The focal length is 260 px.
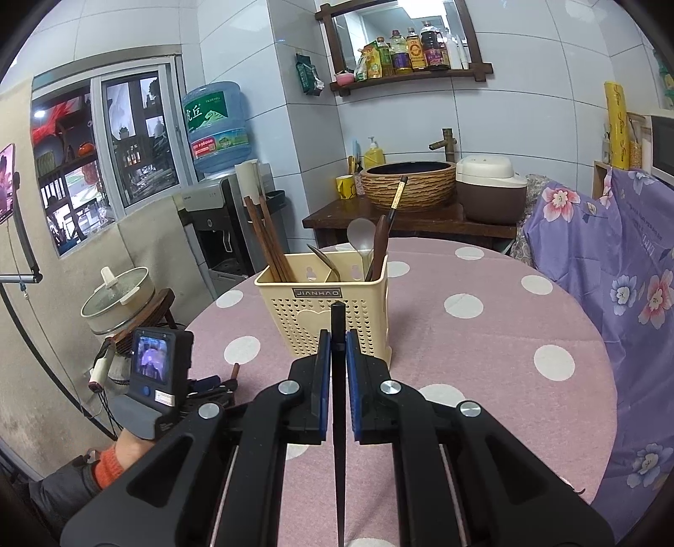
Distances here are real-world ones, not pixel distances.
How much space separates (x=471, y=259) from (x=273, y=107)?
0.926m

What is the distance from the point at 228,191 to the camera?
0.879m

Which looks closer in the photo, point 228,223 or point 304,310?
point 304,310

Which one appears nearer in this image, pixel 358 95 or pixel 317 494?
pixel 317 494

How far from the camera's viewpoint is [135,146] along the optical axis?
0.838m

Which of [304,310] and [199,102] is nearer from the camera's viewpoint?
[304,310]

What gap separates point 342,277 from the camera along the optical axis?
1.066 ft

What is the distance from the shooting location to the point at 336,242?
3.408 feet

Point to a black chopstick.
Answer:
(337, 320)

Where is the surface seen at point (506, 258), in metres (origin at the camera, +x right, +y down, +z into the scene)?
(0.386, -0.030, 0.502)

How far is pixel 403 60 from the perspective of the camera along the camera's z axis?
2.658ft

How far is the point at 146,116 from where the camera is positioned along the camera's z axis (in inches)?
32.29

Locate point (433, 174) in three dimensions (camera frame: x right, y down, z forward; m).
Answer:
(0.315, -0.317, 0.767)

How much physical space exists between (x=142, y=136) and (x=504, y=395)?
1.517 m

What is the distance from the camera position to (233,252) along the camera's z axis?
1027mm

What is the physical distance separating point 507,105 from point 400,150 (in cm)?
57.7

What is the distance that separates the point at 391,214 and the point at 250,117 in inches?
40.34

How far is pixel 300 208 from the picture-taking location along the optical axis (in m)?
1.091
